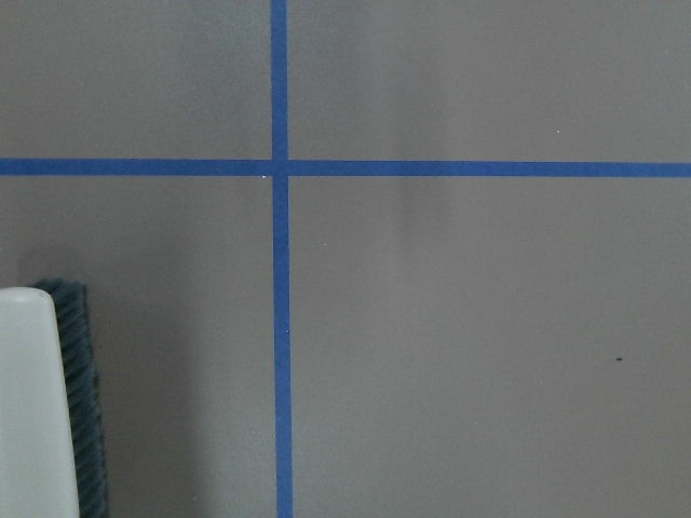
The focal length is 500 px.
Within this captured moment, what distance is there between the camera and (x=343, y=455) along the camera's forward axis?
0.32 meters

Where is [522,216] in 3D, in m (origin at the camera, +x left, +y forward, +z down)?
(-0.116, 0.331, -0.027)

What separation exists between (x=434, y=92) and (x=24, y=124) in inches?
9.81

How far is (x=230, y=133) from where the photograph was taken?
1.006 ft

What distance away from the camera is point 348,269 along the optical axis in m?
0.32

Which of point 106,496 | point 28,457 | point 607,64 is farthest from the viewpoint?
point 607,64

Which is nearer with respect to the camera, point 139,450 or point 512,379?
point 139,450

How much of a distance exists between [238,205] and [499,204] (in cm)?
16.9

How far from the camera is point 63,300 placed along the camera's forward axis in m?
0.29

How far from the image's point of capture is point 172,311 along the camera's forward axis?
304 mm

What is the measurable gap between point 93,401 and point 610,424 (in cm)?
33.6

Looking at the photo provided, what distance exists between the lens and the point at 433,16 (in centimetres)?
32.1

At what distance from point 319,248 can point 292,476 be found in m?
0.14

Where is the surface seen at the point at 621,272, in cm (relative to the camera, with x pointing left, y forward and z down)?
(-18.8, 34.1, 1.0)

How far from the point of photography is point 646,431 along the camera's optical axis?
1.134ft

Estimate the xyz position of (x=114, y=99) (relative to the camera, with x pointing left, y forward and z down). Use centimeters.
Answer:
(13.8, 29.8, -9.4)

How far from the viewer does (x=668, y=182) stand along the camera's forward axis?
344 millimetres

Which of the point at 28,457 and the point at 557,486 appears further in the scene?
the point at 557,486

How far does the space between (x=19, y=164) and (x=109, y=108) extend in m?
0.06

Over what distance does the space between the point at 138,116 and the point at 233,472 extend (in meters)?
0.23

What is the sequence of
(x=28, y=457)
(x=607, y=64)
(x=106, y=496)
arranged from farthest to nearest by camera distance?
(x=607, y=64)
(x=106, y=496)
(x=28, y=457)

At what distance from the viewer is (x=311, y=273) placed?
31.5 centimetres

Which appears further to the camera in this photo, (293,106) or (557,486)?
(557,486)
